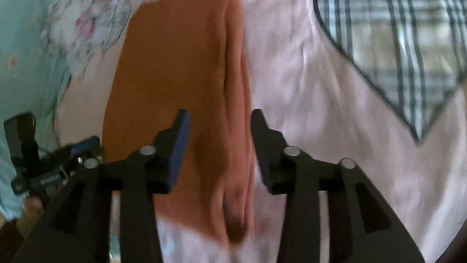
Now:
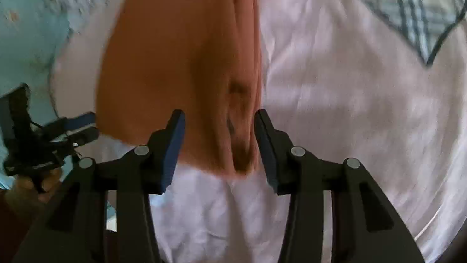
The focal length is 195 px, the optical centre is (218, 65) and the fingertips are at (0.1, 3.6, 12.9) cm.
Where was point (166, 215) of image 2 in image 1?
[177, 262]
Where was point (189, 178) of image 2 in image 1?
[195, 237]
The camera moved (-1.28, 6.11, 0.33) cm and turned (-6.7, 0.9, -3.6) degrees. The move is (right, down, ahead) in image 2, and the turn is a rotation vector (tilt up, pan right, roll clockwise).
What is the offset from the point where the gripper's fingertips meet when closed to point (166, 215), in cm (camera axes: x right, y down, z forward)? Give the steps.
Match in image 1: (177, 262)
Lens distortion: too large to triangulate
Depth by eye ≈ 18.4 cm
Right of the camera ≈ -6.5 cm
Down from the camera ≈ 18.7 cm
From the fingertips = (right, down, depth) - fingertips = (-6.5, 18.7, 18.4) - (0.1, 3.6, 12.9) = (-6.6, 15.1, 5.5) cm
Between the fingers? no
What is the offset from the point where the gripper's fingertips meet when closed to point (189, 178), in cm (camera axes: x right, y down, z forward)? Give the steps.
Match in image 1: (195, 237)
Lens distortion: too large to triangulate
Depth by eye ≈ 18.6 cm
Right of the camera ≈ -3.2 cm
Down from the camera ≈ 12.3 cm
From the fingertips = (right, down, depth) - fingertips = (-3.2, 12.3, 18.6) - (0.1, 3.6, 12.9) = (-3.3, 8.7, 5.7) cm
Between the fingers? no
